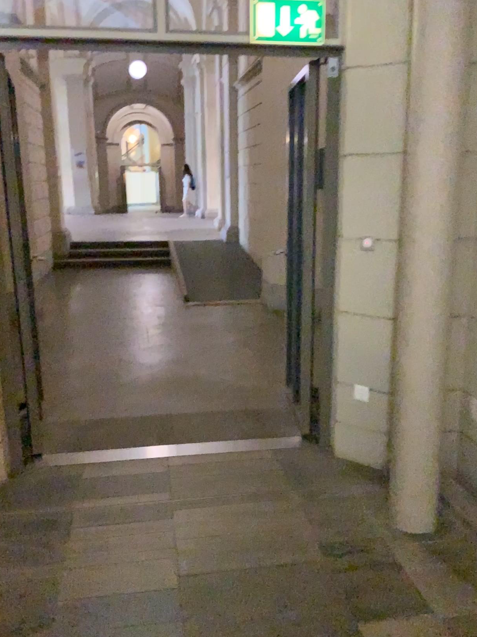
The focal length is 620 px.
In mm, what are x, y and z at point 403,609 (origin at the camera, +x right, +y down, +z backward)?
(600, 1056, -2237)

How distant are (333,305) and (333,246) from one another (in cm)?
32

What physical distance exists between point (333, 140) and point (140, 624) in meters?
2.43

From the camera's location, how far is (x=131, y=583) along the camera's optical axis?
240 centimetres

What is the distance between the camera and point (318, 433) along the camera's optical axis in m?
3.75

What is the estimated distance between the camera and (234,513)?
290cm

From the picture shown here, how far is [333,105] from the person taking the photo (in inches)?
127

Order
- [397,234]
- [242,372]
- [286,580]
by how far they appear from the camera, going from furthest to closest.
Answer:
[242,372]
[397,234]
[286,580]

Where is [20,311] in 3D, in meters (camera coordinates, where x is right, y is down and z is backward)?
(-1.12, -0.04, -3.21)

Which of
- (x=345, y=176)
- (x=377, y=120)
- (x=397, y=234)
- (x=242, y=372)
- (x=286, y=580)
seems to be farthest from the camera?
(x=242, y=372)

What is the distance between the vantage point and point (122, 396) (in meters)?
4.43

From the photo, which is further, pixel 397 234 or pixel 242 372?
pixel 242 372

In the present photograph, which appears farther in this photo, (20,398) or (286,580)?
(20,398)

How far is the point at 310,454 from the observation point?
139 inches

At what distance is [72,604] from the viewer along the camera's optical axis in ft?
7.52

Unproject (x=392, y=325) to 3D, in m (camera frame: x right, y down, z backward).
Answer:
(0.67, 0.03, -2.71)

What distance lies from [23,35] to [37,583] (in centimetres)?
240

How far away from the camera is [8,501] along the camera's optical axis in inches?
119

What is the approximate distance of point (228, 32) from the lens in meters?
3.05

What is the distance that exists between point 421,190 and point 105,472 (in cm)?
213

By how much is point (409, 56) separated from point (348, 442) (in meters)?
1.99

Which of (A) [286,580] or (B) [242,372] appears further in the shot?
(B) [242,372]

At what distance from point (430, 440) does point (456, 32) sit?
179cm
